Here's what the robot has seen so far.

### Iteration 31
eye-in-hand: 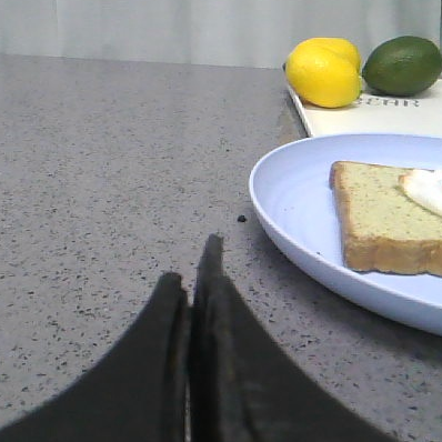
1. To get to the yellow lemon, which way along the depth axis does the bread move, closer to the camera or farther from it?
farther
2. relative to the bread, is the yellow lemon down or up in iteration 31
up

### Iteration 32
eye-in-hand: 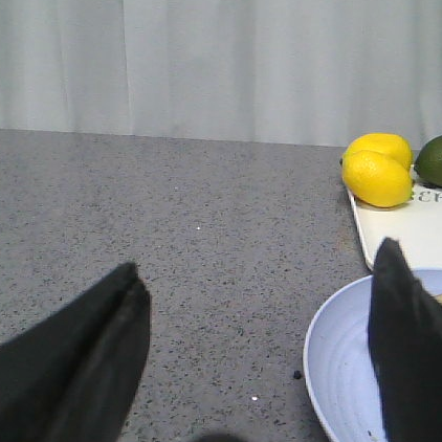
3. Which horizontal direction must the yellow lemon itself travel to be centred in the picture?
left

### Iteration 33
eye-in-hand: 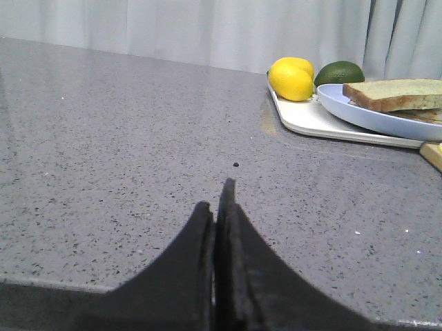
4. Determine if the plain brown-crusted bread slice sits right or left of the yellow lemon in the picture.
right
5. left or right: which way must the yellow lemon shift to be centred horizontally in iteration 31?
left
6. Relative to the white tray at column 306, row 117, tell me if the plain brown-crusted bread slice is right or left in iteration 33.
right
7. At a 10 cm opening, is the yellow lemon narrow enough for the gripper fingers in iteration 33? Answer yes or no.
yes
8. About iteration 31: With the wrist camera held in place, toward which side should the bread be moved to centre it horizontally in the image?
left
